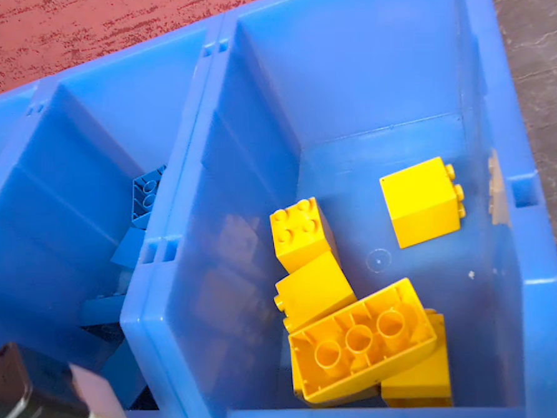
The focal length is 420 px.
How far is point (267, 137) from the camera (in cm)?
28.5
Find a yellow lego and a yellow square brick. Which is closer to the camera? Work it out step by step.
Yellow lego: at (425, 197), depth ≈ 24.6 cm
Yellow square brick: at (421, 387), depth ≈ 19.4 cm
Comparison: 19.4 < 24.6
Answer: yellow square brick
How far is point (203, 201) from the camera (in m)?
0.203
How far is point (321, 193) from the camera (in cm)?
31.6
